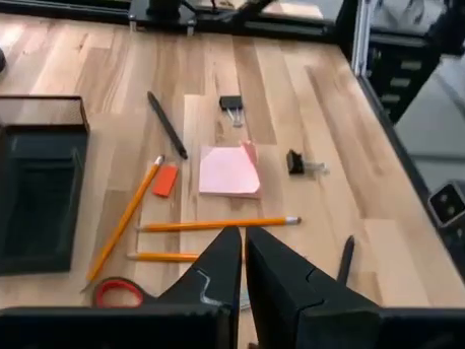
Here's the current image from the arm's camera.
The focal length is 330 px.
(1) If I add a logo on one half, which half makes it overlap the red-handled scissors, left or right?
A) left
B) right
Solution: A)
(2) If the robot's leftward approach in the camera view was meant to end in line with the red-handled scissors, which error did it make, overshot or stopped short?
A) overshot
B) stopped short
Solution: B)
